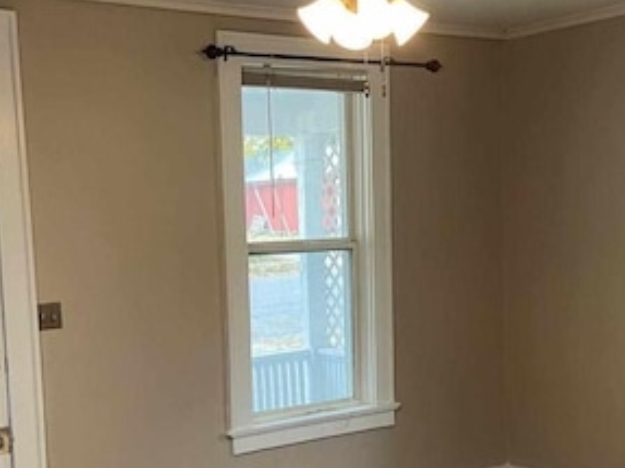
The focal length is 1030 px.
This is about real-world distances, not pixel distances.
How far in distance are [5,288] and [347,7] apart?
1.95 meters

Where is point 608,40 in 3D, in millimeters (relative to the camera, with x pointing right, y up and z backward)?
(1296, 846, -4510)

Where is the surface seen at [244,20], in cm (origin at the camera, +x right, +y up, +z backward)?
(-27, 86, -435)

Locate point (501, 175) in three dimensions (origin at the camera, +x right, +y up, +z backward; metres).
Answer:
(0.94, 0.29, -5.11)

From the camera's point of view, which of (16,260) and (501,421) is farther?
(501,421)

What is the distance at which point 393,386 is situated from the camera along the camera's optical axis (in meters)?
4.77

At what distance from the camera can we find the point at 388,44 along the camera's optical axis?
4690 mm

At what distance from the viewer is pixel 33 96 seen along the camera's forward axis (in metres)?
3.90

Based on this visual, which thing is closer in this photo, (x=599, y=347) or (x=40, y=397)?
(x=40, y=397)

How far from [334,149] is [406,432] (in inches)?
53.9

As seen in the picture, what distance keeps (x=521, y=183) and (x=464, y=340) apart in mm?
815

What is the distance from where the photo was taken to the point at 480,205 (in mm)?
5051

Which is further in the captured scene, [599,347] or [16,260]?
[599,347]

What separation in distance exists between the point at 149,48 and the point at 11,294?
1082 millimetres

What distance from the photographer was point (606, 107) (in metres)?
4.53

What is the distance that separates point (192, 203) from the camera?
13.9 feet

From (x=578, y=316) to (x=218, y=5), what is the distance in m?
2.11

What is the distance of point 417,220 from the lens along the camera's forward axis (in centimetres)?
483

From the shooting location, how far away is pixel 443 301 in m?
4.94

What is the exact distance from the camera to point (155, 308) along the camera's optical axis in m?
4.16

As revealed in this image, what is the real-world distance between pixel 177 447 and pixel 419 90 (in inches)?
76.8
